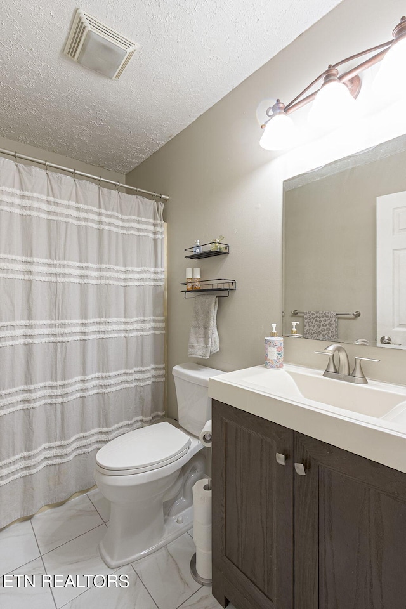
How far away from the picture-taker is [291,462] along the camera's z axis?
835 mm

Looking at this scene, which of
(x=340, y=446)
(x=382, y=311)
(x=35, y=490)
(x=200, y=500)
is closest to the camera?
(x=340, y=446)

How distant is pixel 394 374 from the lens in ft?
3.31

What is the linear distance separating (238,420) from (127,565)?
0.95 metres

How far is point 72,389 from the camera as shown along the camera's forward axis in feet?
5.77

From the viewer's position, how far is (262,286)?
1464 millimetres

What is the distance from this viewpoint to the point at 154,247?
7.04 ft

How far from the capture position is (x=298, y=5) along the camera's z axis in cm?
117

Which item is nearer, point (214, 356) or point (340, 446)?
point (340, 446)

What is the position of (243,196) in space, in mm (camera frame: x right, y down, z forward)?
(218, -573, 1558)

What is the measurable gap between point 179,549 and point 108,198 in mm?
1997

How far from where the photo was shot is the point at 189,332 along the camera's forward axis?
1.85m

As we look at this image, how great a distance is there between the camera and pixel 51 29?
128cm

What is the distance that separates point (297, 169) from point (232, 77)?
69cm

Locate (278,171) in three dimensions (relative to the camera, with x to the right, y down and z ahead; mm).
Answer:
(358, -627, 1380)

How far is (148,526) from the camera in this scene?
1408mm

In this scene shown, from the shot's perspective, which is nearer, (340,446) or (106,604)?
(340,446)

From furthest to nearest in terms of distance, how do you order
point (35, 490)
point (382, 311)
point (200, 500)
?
point (35, 490)
point (200, 500)
point (382, 311)

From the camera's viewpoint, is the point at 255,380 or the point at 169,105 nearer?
the point at 255,380

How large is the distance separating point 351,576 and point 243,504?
368 mm

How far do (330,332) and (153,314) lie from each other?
4.20 feet

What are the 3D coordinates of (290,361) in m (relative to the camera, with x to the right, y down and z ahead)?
(0.40, 0.26, 1.33)

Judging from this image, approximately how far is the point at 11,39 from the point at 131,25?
0.56m
